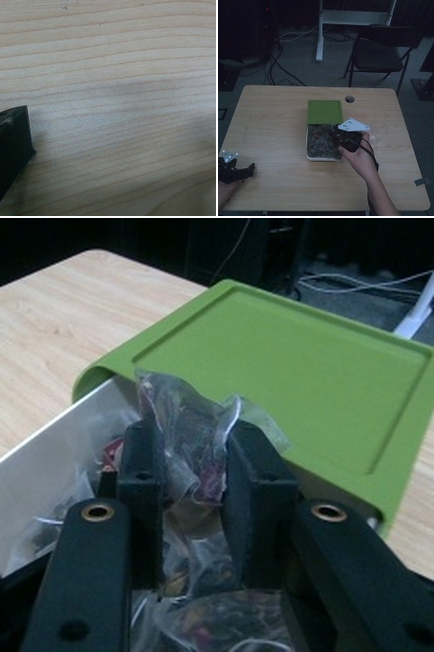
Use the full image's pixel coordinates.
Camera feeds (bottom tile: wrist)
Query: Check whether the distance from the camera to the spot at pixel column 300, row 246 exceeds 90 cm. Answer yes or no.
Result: Yes.
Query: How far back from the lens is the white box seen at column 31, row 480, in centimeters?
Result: Its depth is about 17.1 cm.
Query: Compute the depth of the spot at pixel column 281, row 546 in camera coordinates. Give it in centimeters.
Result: I'd say 7.9 cm.
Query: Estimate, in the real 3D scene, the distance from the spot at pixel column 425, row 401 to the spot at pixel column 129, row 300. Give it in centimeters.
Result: About 39.3 cm, straight-line.
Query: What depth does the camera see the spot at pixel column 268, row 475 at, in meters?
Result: Its depth is about 0.080 m.
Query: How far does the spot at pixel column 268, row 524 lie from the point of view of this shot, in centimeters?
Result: Estimated at 7.9 cm.
